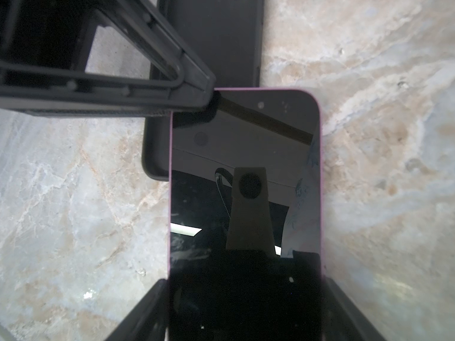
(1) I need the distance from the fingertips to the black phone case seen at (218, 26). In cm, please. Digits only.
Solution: 14.3
